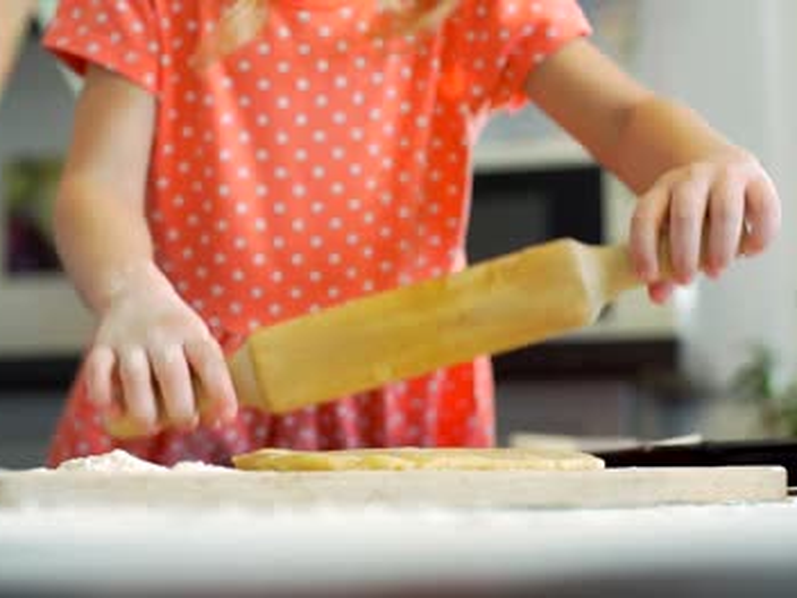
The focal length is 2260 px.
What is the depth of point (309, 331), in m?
1.40
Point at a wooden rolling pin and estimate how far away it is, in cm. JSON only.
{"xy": [424, 327], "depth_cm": 141.4}
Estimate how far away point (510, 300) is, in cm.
140.1
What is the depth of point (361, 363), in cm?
141.5
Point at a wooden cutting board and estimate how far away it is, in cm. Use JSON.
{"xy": [349, 488], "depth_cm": 121.9}
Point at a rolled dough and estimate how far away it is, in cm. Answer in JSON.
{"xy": [420, 458], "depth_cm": 131.5}
